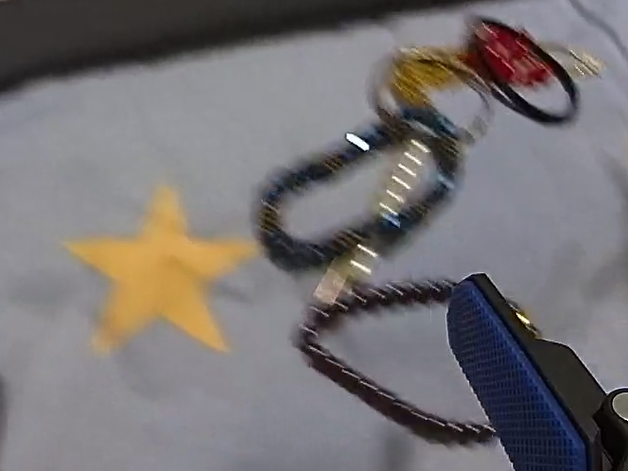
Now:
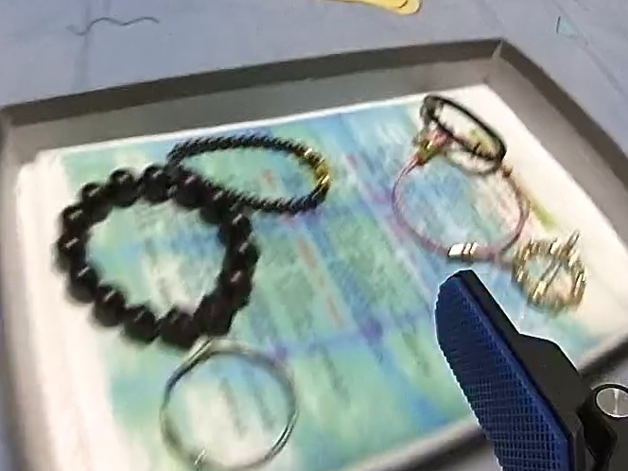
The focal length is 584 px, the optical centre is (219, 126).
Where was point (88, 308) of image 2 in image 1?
out of view
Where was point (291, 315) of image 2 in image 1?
out of view
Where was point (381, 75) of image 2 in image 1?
out of view
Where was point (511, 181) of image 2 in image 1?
out of view
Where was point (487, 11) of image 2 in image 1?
out of view
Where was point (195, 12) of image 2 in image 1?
out of view
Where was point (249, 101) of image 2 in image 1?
out of view
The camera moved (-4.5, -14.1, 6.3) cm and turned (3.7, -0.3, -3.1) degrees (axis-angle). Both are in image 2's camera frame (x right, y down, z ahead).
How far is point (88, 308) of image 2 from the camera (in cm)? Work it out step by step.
In image 1: out of view, so can't triangulate
Depth ≈ 21.1 cm
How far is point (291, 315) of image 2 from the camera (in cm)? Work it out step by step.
In image 1: out of view, so can't triangulate
Depth ≈ 21.7 cm
